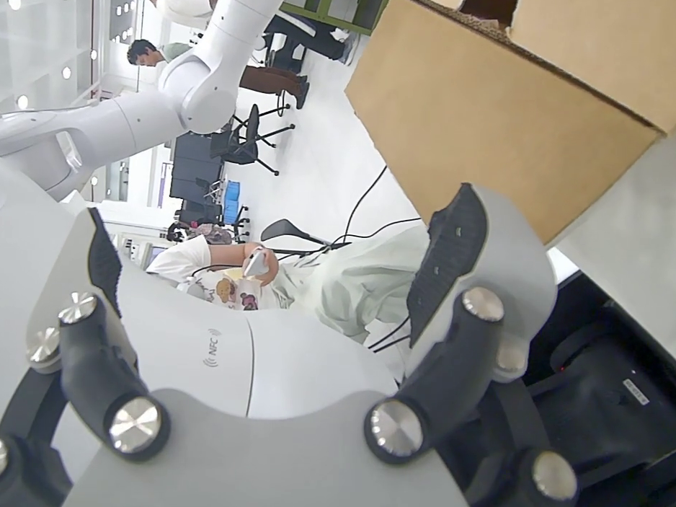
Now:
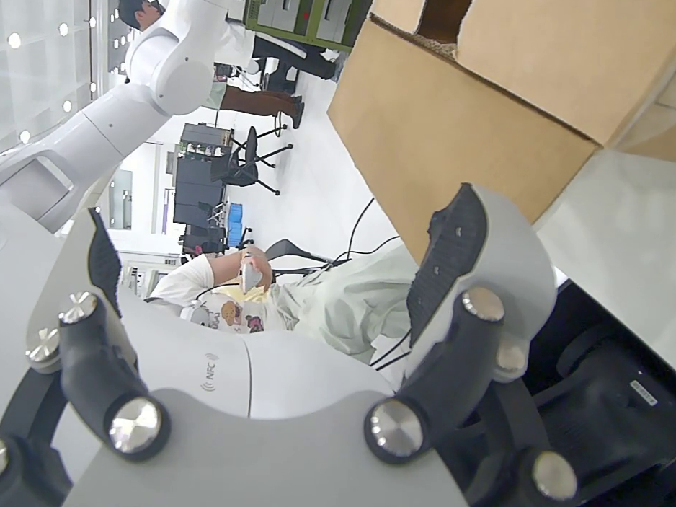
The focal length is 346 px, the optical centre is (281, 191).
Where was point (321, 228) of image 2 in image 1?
[318, 211]
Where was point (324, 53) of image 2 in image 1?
[334, 32]
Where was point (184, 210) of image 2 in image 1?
[181, 185]
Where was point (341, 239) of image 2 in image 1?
[338, 222]
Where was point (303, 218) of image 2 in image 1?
[301, 200]
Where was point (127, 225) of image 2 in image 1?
[123, 197]
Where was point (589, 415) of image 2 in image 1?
[580, 410]
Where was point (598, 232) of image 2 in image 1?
[619, 229]
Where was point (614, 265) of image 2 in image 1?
[633, 264]
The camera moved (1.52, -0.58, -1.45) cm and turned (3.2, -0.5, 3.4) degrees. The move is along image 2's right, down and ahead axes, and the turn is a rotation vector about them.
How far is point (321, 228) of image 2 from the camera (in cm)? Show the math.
In image 1: (318, 211)
Lens distortion: small
Corrected for the turn = (318, 211) rotated by (-3.2, 0.5, -3.4) degrees = (323, 228)
Disparity in x = 323 − 321 = 2 px, too small to triangulate
Depth by eye ≈ 248.3 cm
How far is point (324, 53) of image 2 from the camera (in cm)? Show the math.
In image 1: (334, 32)
Lens distortion: small
Corrected for the turn = (334, 32) rotated by (-3.2, 0.5, -3.4) degrees = (327, 52)
Disparity in x = 327 − 324 = 3 px, too small to triangulate
Depth by eye ≈ 239.1 cm
